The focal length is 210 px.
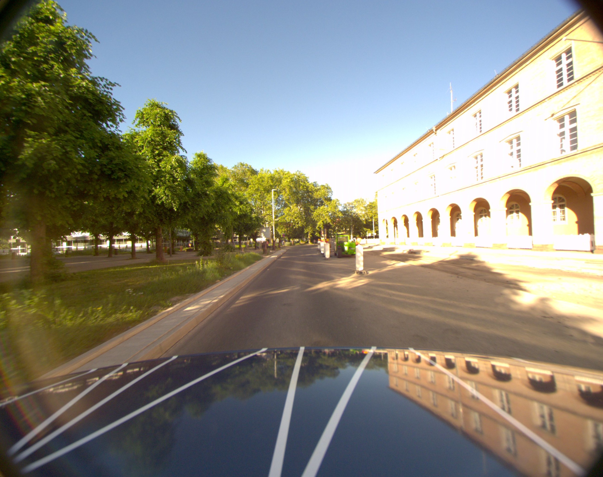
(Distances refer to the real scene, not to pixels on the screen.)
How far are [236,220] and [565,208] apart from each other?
30.9 meters

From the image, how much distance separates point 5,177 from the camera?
246 inches

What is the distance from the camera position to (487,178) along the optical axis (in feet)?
59.5

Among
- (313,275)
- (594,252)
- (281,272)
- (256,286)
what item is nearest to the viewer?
(256,286)

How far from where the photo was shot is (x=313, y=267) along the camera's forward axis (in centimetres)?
1195

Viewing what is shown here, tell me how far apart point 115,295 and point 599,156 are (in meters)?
23.0

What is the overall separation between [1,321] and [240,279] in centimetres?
570

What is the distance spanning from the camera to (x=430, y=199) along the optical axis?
25617 millimetres

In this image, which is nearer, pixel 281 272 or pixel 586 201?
pixel 281 272

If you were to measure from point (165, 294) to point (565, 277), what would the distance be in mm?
14314

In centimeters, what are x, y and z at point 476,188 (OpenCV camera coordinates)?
(1587, -475, 1936)

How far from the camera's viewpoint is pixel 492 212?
17834 mm

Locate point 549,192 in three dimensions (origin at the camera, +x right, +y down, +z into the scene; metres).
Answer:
(16.46, -3.25, 14.10)

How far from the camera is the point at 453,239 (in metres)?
23.6

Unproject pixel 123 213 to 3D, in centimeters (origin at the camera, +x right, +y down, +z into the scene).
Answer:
(-982, -149, 1158)

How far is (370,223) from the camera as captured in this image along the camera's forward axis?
67949mm

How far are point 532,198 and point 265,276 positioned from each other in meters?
19.0

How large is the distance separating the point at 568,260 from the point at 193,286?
17.6 meters

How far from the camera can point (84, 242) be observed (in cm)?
4315

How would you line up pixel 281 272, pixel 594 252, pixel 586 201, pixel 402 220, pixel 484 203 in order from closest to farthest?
pixel 281 272
pixel 594 252
pixel 586 201
pixel 484 203
pixel 402 220

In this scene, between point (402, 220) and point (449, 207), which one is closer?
point (449, 207)

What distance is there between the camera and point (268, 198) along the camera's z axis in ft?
154

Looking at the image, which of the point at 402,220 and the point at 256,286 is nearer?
the point at 256,286
